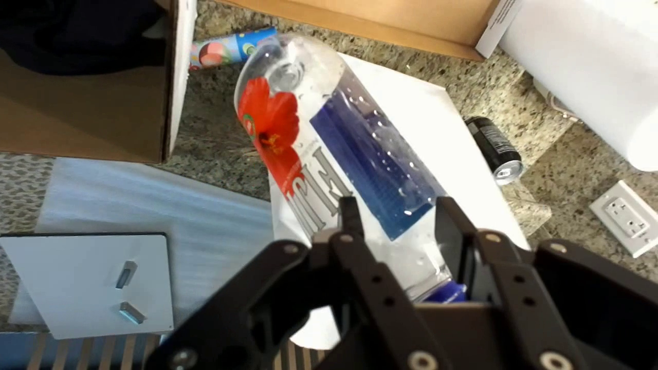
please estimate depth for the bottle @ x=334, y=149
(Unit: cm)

18.0 centimeters

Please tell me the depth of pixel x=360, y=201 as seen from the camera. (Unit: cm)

17.7 centimeters

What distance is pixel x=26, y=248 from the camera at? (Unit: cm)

51.6 centimeters

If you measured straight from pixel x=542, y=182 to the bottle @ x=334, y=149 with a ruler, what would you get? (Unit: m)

0.790 meters

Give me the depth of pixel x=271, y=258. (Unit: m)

0.114 meters

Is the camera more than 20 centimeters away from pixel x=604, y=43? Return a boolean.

true

